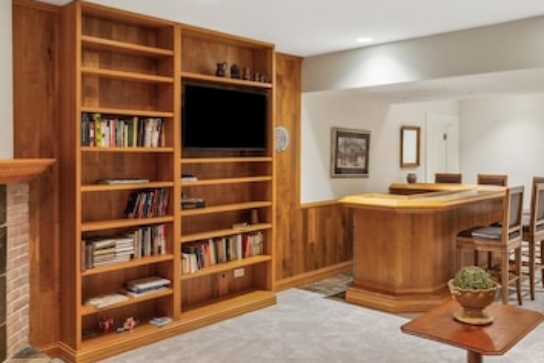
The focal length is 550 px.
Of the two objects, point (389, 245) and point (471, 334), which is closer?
point (471, 334)

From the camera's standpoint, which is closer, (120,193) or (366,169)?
(120,193)

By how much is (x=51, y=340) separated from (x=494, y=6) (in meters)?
3.86

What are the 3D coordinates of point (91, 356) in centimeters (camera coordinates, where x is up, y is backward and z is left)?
(-120, -377, 123)

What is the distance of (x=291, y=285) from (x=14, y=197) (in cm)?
304

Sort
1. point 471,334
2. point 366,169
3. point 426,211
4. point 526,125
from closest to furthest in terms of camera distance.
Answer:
point 471,334 → point 426,211 → point 366,169 → point 526,125

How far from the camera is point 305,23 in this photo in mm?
4429

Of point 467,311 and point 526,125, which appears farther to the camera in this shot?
point 526,125

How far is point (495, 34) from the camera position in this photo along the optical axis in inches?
166

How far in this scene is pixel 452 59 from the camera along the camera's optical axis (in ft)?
14.7

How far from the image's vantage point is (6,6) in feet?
12.1

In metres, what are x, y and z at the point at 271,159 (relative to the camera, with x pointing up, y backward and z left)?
(0.20, -5.25, 0.00)

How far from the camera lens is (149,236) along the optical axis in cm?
431

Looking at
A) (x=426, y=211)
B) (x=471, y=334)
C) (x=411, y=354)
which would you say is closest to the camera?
(x=471, y=334)

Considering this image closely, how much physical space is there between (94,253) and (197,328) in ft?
3.54

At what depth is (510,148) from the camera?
339 inches

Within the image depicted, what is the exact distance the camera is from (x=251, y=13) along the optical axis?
417cm

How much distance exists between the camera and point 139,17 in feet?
14.0

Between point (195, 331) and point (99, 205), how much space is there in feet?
4.08

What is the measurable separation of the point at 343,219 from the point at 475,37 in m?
2.84

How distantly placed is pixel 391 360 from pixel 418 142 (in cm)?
487

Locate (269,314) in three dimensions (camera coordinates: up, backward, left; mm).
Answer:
(-1198, -4852, 17)

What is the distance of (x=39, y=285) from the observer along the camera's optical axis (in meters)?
3.90
